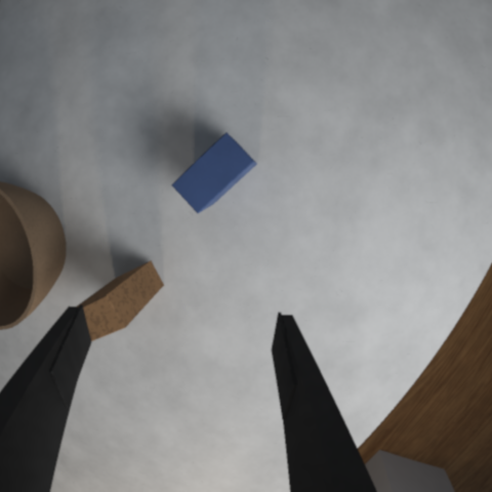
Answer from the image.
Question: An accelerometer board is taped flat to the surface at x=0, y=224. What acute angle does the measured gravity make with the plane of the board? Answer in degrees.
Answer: 90

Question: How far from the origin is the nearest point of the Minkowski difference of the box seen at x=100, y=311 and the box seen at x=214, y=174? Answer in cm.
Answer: 8.8

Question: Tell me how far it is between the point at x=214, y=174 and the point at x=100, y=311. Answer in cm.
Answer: 13.5

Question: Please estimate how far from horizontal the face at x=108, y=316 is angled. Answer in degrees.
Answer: 0

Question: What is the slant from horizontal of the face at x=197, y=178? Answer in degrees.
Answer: 0

